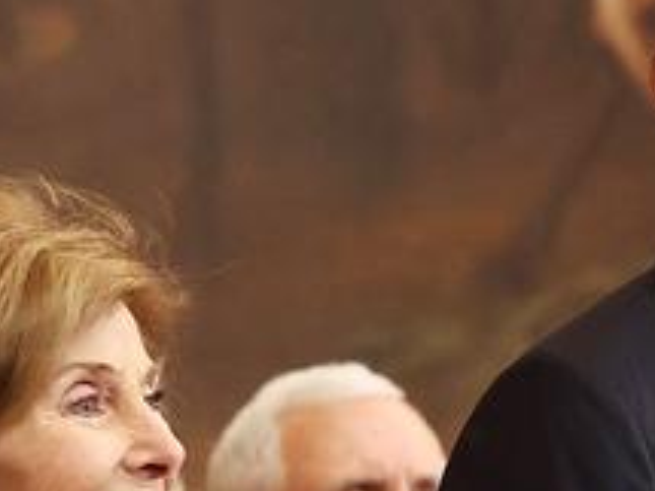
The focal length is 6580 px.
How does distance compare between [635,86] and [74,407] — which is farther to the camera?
[635,86]

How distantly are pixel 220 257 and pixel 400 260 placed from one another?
640mm

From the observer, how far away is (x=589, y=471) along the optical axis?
7.51m

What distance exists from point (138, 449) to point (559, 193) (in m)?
12.6

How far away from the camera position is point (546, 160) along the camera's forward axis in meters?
20.7

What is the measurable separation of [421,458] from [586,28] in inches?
296

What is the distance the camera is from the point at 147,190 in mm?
19635

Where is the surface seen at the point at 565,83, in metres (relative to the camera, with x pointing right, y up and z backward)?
(0.75, 0.51, -20.77)

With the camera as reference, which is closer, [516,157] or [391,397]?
[391,397]

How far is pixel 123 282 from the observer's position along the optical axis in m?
8.30

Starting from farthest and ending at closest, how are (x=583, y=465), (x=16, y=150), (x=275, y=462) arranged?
(x=16, y=150) > (x=275, y=462) > (x=583, y=465)

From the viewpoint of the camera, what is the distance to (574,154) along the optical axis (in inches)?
818

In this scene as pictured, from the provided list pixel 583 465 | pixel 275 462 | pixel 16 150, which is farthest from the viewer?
pixel 16 150

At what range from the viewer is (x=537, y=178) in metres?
20.7

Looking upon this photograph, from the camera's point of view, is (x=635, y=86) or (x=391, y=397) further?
(x=635, y=86)

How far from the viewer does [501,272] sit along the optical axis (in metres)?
20.5

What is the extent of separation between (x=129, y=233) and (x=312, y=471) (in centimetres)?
478

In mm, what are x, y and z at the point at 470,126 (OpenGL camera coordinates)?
(447, 371, -20566)

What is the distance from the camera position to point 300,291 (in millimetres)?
19902

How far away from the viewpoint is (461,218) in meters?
20.5

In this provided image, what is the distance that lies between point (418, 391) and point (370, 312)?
0.93ft

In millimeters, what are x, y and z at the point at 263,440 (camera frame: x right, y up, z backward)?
(-132, -402, -13550)

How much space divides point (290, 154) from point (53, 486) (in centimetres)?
1200
